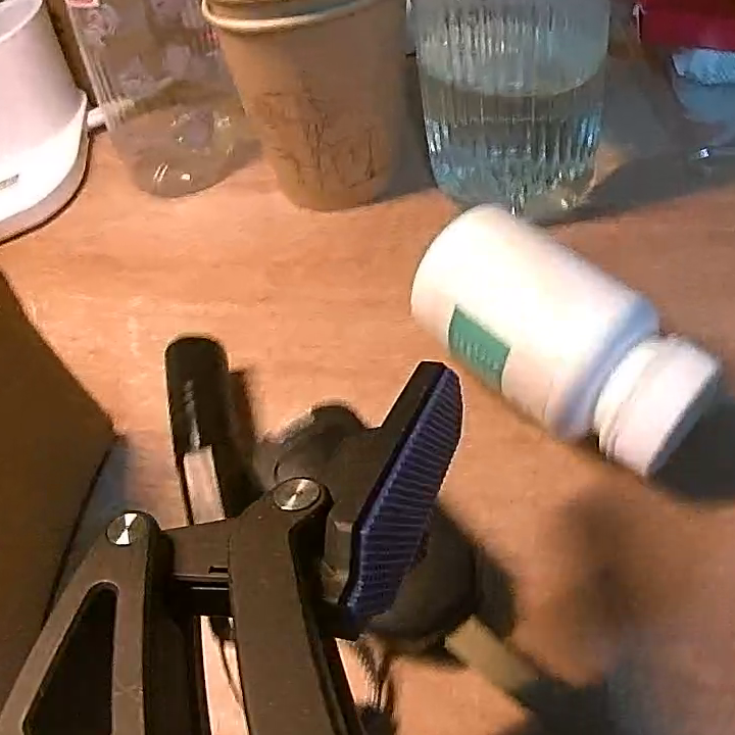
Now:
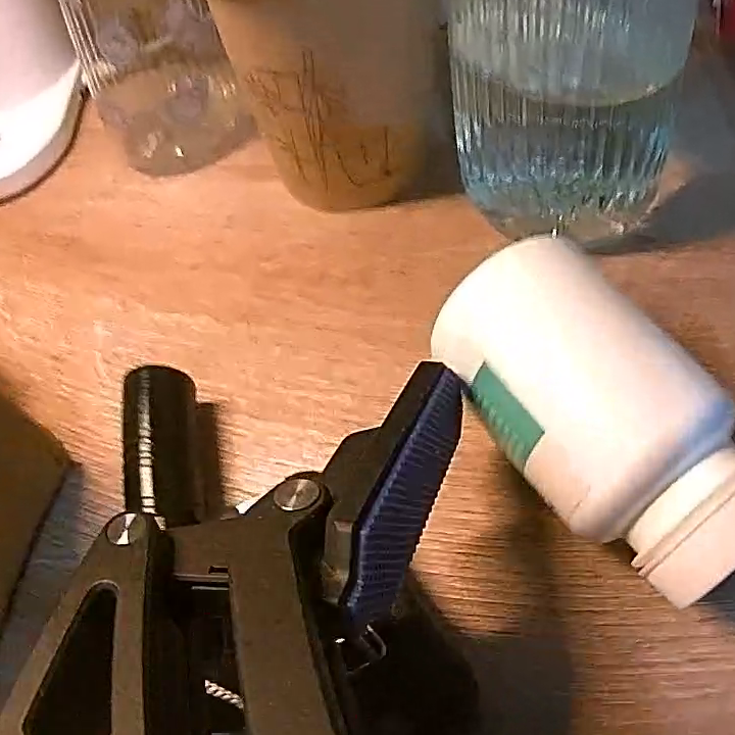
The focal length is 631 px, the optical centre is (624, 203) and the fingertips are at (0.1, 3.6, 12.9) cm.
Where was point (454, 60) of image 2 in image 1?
[423, 74]
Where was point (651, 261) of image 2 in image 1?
[594, 226]
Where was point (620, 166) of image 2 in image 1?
[559, 152]
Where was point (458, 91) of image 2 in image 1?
[427, 101]
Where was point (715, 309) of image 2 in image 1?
[651, 259]
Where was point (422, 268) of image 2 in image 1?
[408, 247]
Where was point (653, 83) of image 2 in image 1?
[579, 77]
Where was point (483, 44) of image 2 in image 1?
[445, 58]
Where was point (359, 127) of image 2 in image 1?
[348, 134]
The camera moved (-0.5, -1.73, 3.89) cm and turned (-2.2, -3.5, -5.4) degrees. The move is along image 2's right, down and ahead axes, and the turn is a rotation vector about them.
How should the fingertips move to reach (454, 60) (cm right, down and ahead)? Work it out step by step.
Same point in image 1: (423, 74)
Lens distortion: too large to triangulate
Depth by eye ≈ 15.6 cm
Right of the camera ≈ -4.4 cm
Down from the camera ≈ -3.7 cm
From the fingertips = (right, down, depth) - fingertips = (-4.4, -3.7, 15.6) - (0.1, 3.6, 12.9) = (-4.5, -7.3, 2.7) cm
If I closed now, would that point be between the fingertips? no
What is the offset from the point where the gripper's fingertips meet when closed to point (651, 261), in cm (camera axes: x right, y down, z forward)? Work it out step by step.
Same point in image 1: (594, 226)
Lens distortion: small
With the camera's turn undone = (594, 226) rotated by (2.2, 3.5, 5.4) degrees = (632, 201)
Shift in y = 201 - 261 = -60 px
Pixels from centre = 201 - 203 = -2 px
Depth = (focal length · move down - pixels from centre · move ahead) / shift = (631 · (-1.73) - (-2) · 3.89) / (-60) = (-1091.63 - (-7.78)) / (-60) = -1083.85 / (-60) = 18.1 cm
Right of the camera = (x - centre x) · depth / focal length = (651 - 624) · 18.1 / 631 = 0.8 cm
Down from the camera = (y - centre y) · depth / focal length = (261 - 203) · 18.1 / 631 = 1.7 cm
From the fingertips = (right, down, depth) - fingertips = (0.8, 1.7, 18.1) - (0.1, 3.6, 12.9) = (0.7, -1.9, 5.2) cm
If I closed now, would that point be between the fingertips? no
